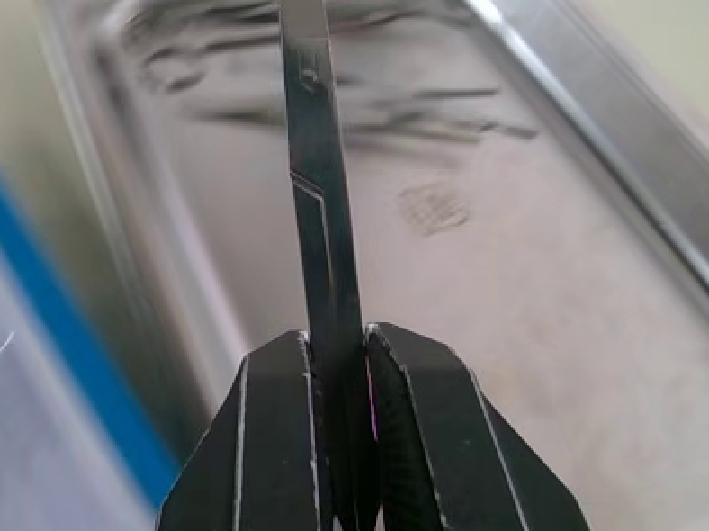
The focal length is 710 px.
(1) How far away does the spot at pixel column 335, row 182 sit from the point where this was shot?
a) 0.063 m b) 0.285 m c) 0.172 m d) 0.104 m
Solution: d) 0.104 m
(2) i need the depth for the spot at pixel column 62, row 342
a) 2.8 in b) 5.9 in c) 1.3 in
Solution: b) 5.9 in
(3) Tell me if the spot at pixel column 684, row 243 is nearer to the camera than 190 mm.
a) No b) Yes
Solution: a) No
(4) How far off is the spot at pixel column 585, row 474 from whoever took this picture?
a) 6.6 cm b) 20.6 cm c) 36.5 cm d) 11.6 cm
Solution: b) 20.6 cm
